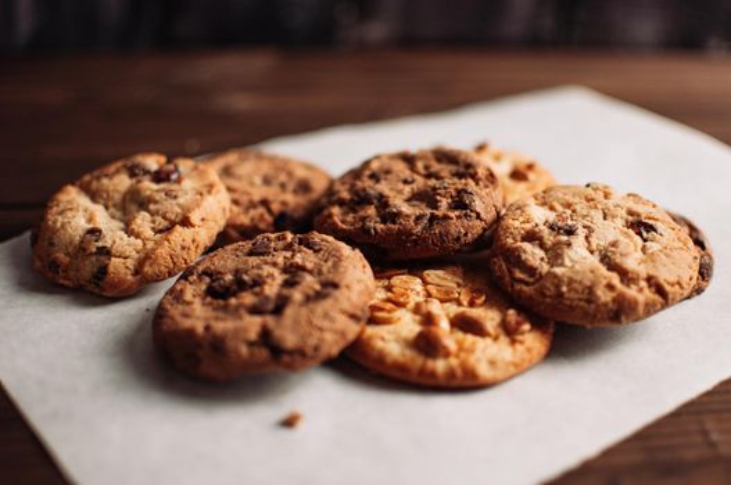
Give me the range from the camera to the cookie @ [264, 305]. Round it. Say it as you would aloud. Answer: thirty-six centimetres
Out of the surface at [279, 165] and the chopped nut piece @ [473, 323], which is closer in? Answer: the chopped nut piece @ [473, 323]
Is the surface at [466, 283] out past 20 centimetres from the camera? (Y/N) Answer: Y
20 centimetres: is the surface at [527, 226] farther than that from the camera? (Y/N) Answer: Y
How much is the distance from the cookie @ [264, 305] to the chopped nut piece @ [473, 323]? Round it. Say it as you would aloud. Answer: six centimetres
